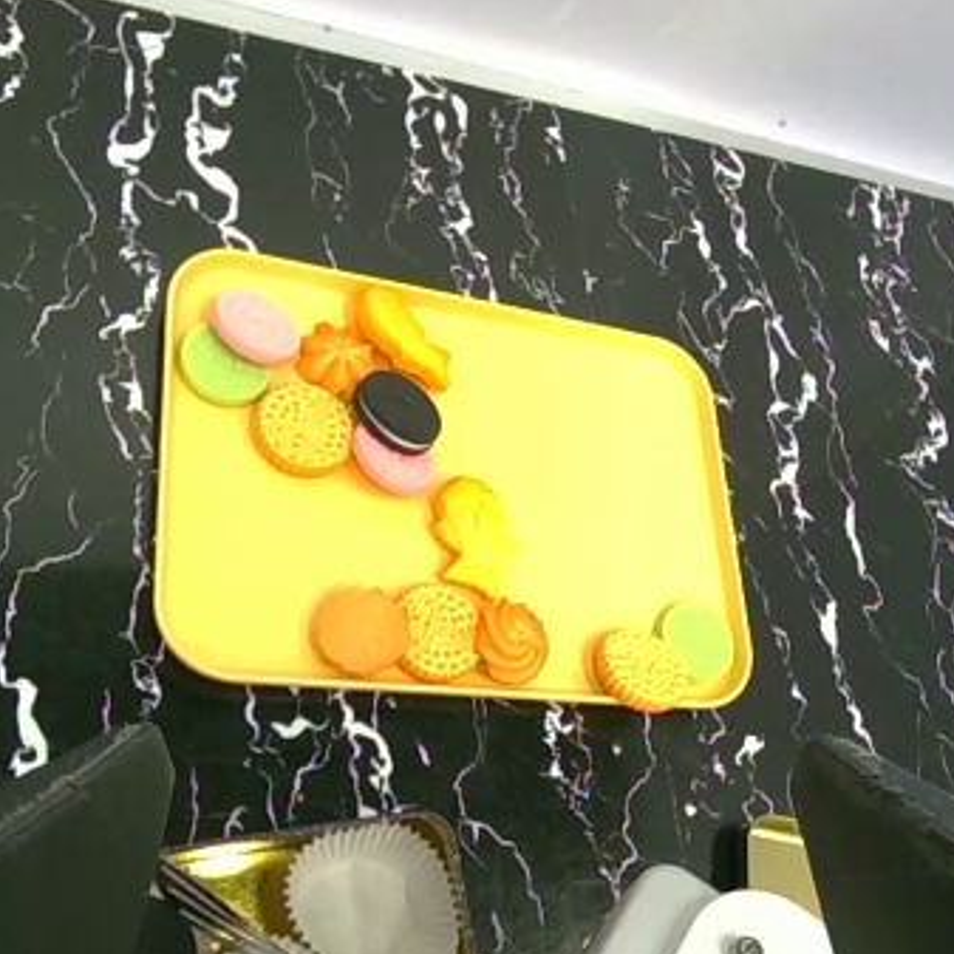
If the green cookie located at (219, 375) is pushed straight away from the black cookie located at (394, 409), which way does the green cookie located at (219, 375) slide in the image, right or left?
left
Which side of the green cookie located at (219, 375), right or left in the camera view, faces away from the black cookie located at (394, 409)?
left
